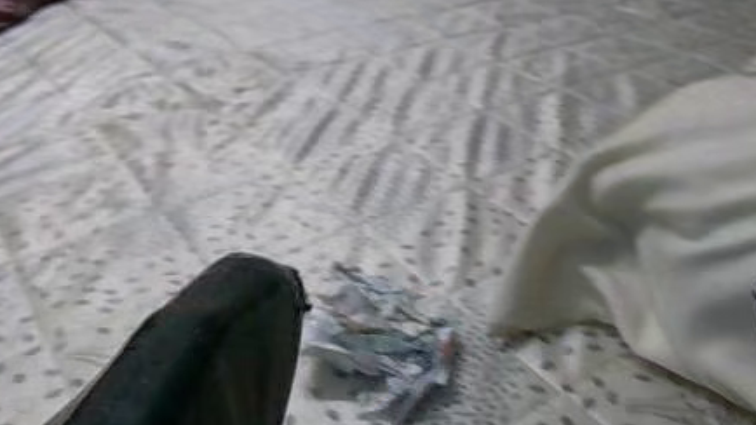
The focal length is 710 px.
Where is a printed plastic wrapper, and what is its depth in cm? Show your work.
Pixel: (371, 335)
Edge pixels: (331, 294), (430, 394)
Size in pixels = sqrt((430 - 331)**2 + (394 - 294)**2) = 141 px
Real size ~ 7.7 cm
Distance from the camera = focal length * real size / size in pixels = 710 * 7.7 / 141 = 38.8 cm
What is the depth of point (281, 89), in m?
0.70
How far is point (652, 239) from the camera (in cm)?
36.7
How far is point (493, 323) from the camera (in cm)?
39.2
